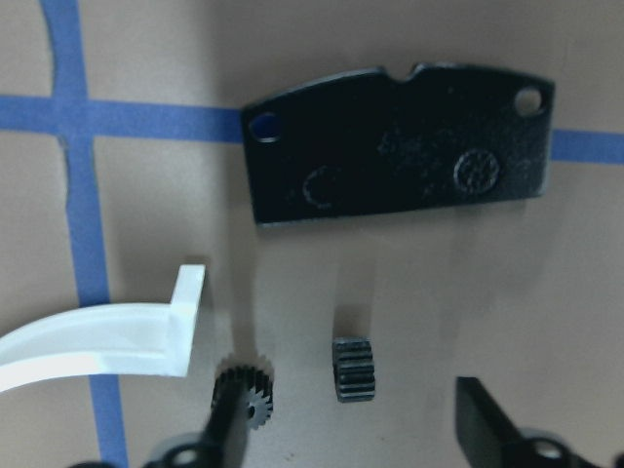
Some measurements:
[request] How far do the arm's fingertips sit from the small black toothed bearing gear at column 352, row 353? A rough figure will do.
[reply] 2 cm
